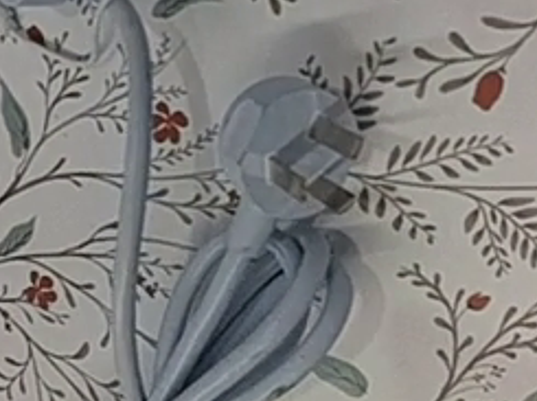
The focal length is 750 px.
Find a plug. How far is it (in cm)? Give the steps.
Location: (288, 145)
Edges: (275, 77), (306, 218)
Span in pixels = sqrt((306 - 275)^2 + (218 - 77)^2) = 144 px
Real span ≈ 3.9 cm
Distance = focal length * real span / span in pixels = 750 * 3.9 / 144 = 20.3 cm
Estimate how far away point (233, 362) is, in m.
0.192
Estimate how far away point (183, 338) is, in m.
0.208
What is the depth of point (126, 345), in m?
0.220
